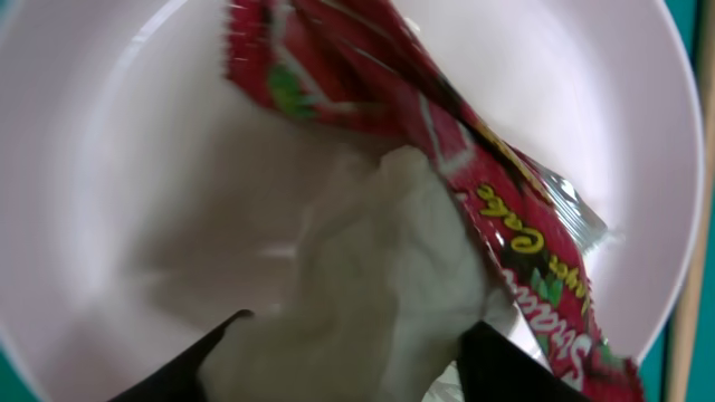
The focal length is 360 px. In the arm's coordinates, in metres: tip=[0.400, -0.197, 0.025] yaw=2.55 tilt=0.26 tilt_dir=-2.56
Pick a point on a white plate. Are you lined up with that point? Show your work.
White plate: at (145, 156)
Spot straight below the gripper: (354, 330)
Gap right in the image ≈ -0.056 m
Gap up in the image ≈ 0.043 m
Image right, in the arm's axes = (cos(yaw), sin(yaw)) = (cos(2.55), sin(2.55)) = (-0.830, 0.558)
Image up, in the arm's axes = (-sin(yaw), cos(yaw)) = (-0.558, -0.830)
Move = gap right * image right + gap up * image up = -0.056 * (-0.830, 0.558) + 0.043 * (-0.558, -0.830) = (0.022, -0.067) m
Goal = tip + move = (0.400, -0.197) + (0.022, -0.067) = (0.422, -0.264) m
Length of the move = sqrt(0.022^2 + (-0.067)^2) = 0.071 m
Lined up (within 0.02 m)? 0.071 >= 0.02, so no
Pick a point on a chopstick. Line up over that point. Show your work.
Chopstick: at (684, 329)
Spot straight below the gripper: (354, 330)
Gap right in the image ≈ 0.125 m
Gap up in the image ≈ -0.021 m
Image right, in the arm's axes = (cos(yaw), sin(yaw)) = (cos(2.55), sin(2.55)) = (-0.830, 0.558)
Image up, in the arm's axes = (-sin(yaw), cos(yaw)) = (-0.558, -0.830)
Move = gap right * image right + gap up * image up = 0.125 * (-0.830, 0.558) + (-0.021) * (-0.558, -0.830) = (-0.092, 0.087) m
Goal = tip + move = (0.400, -0.197) + (-0.092, 0.087) = (0.308, -0.110) m
Length of the move = sqrt((-0.092)^2 + 0.087^2) = 0.127 m
Already lined up (within 0.02 m)? 0.127 >= 0.02, so no
